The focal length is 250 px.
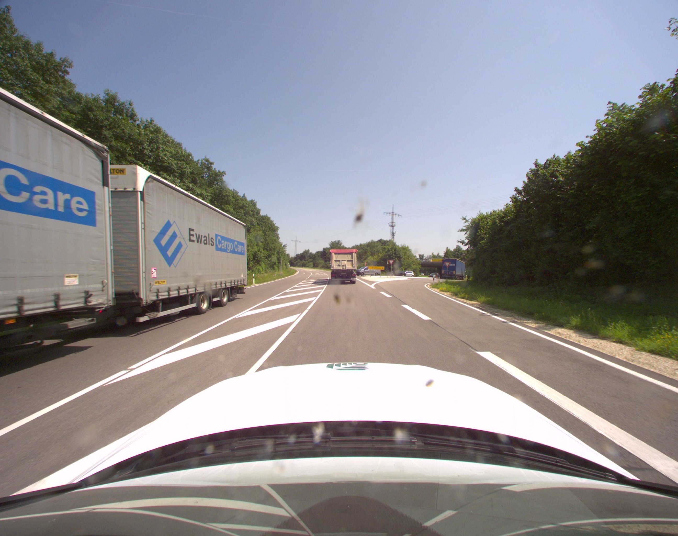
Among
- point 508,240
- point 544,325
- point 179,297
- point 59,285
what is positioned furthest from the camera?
point 508,240

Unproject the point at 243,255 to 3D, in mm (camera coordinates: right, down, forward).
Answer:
(-5196, -540, 13148)

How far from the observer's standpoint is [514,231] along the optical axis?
1639 cm

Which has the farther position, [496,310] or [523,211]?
[523,211]

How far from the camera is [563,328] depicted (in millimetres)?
6438

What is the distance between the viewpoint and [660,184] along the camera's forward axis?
7436 millimetres

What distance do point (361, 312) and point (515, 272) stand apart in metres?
13.3

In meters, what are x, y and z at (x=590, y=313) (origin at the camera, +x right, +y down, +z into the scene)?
(6.98, 1.32, 7.17)

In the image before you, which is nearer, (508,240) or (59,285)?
(59,285)

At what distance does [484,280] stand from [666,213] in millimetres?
16354

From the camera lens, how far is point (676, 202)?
7408 mm

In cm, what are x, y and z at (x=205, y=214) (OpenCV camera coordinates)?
(-492, -182, 904)

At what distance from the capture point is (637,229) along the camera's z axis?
350 inches

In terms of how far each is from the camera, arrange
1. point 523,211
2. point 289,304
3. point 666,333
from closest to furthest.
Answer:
point 666,333 < point 289,304 < point 523,211

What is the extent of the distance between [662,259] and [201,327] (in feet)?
48.0

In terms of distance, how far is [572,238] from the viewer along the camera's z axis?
40.0ft

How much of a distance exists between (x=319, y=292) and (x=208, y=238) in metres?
7.99

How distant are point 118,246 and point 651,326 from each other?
415 inches

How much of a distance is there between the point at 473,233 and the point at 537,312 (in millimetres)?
19283

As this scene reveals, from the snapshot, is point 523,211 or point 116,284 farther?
point 523,211

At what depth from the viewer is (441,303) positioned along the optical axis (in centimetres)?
1064

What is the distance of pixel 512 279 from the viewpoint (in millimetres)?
16995

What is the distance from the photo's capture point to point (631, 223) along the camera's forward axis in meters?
8.83
